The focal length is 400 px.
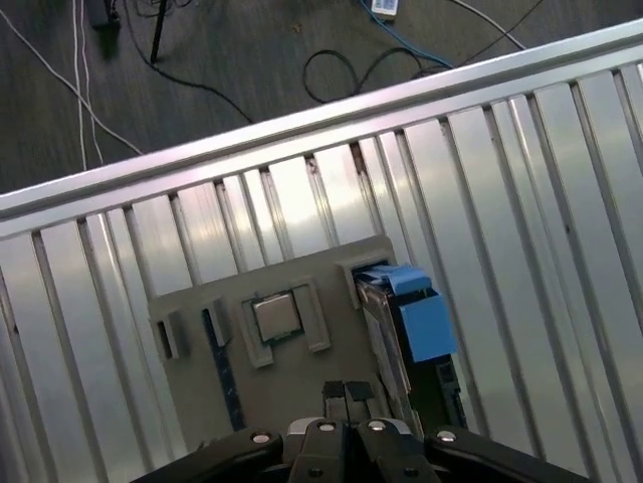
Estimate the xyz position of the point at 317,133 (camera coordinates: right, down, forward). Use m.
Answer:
(-0.001, -0.098, 0.349)

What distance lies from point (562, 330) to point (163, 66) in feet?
4.084

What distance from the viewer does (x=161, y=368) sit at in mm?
334

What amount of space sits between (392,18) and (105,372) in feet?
4.084

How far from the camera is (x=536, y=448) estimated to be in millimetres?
338

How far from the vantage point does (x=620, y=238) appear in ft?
1.132

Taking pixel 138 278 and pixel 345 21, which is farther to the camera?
pixel 345 21

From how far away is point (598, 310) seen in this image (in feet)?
1.121

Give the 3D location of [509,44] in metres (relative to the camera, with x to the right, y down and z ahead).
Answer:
(0.587, -0.618, 1.213)

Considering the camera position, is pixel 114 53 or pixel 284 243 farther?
pixel 114 53

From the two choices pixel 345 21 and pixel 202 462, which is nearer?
pixel 202 462

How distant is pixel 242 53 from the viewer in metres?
1.190

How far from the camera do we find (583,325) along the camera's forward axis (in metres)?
0.341

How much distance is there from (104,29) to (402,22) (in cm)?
89.6

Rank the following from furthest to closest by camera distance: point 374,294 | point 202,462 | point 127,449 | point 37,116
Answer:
point 37,116 > point 127,449 > point 374,294 > point 202,462

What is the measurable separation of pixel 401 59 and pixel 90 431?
3.971 ft

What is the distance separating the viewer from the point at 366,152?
0.342 metres

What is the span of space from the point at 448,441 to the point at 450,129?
300 mm

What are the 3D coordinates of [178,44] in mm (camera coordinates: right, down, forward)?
(-423, -604, 1189)

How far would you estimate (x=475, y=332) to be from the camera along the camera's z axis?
1.113 feet

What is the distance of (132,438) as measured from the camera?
0.332 m

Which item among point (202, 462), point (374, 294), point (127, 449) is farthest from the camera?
point (127, 449)

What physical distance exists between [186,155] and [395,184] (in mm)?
180
